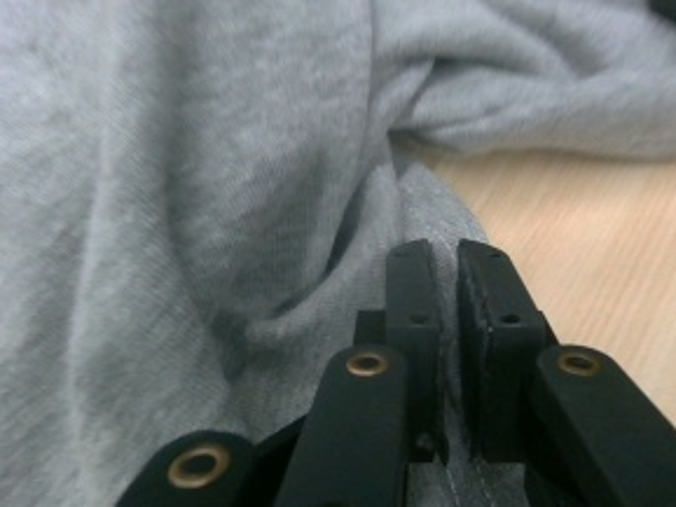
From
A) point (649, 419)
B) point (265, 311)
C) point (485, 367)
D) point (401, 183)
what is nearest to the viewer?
point (649, 419)

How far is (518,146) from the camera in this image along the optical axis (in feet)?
0.436

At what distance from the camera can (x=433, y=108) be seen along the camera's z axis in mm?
130

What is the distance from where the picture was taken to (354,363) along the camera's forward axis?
7.3 cm

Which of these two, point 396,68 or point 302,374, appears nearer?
point 302,374

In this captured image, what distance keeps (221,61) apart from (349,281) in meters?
0.049

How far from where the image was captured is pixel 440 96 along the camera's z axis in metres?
0.132

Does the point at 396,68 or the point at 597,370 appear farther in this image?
the point at 396,68

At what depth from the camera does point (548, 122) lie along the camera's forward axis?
127 millimetres

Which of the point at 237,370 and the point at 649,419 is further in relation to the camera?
the point at 237,370

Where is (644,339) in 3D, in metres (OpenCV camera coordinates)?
(0.078, 0.022, 0.121)

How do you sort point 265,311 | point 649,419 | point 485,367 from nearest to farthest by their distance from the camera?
point 649,419 < point 485,367 < point 265,311

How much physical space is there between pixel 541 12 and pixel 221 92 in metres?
0.114

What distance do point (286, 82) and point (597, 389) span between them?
0.258 feet

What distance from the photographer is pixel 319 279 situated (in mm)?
104

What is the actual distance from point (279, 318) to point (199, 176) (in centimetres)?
3.0

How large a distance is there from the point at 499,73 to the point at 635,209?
0.056m

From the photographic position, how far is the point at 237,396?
92mm

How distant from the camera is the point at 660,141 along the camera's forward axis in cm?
14.1

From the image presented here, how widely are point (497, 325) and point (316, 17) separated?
0.079 m

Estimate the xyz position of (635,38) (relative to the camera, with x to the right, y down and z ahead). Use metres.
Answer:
(0.098, -0.071, 0.156)

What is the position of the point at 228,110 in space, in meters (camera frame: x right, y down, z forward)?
(-0.020, -0.027, 0.099)

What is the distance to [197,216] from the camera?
9.3 centimetres
